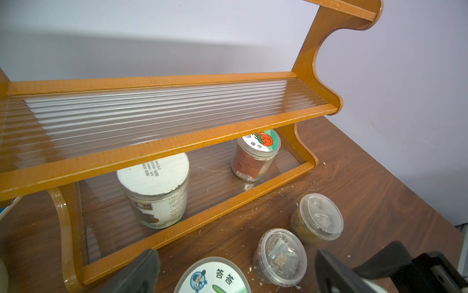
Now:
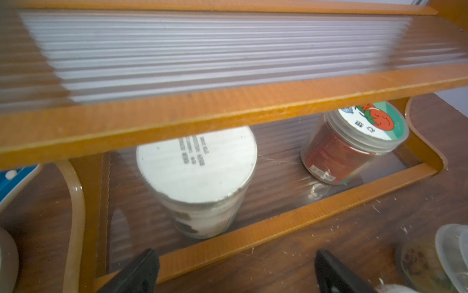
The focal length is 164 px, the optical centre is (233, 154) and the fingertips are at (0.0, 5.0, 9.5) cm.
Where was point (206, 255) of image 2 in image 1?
[165, 237]
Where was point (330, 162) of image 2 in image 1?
[245, 167]
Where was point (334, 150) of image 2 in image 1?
[245, 159]
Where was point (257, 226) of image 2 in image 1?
[200, 214]
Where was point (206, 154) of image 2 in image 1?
[159, 169]
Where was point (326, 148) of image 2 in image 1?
[241, 159]
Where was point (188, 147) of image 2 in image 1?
[148, 167]
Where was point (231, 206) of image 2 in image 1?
[177, 197]
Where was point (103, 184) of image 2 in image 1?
[77, 203]
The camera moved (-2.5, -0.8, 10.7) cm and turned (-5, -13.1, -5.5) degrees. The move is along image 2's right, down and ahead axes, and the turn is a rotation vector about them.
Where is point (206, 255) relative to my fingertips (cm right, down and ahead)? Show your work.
Match in image 1: (165, 237)
Lens distortion: small
Corrected for the turn = (165, 237) rotated by (5, 13.1, 5.5) degrees = (201, 211)
Parallax in y = 211 − 255 = -44 px
Pixels from centre = 211 − 154 = 57 px
Depth = (focal length × move down − pixels from centre × move ahead) / parallax = (164 × (-0.8) − 57 × 10.7) / (-44) = (-131.2 − 609.9) / (-44) = -741.1 / (-44) = 16.8 cm
Right of the camera ≈ -2.8 cm
Down from the camera ≈ 9.6 cm
Offset = (right, down, depth) − fingertips = (-2.8, 9.6, 16.8) − (0.0, 5.0, 9.5) = (-2.8, 4.6, 7.3) cm
Between the fingers? no
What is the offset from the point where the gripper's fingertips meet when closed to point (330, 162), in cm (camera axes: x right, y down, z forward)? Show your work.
Match in image 1: (245, 167)
Lens distortion: small
Corrected for the turn = (245, 167) rotated by (5, 13.1, 5.5) degrees = (283, 156)
Parallax in x = 283 − 330 = -47 px
Pixels from centre = 283 − 233 = 50 px
Depth = (focal length × move right − pixels from centre × move ahead) / parallax = (164 × (-2.5) − 50 × 10.7) / (-47) = (-410 − 535) / (-47) = -945 / (-47) = 20.1 cm
Right of the camera ≈ 11.9 cm
Down from the camera ≈ 0.8 cm
Offset = (right, down, depth) − fingertips = (11.9, 0.8, 20.1) − (0.0, 5.0, 9.5) = (11.9, -4.2, 10.6) cm
Between the fingers? no
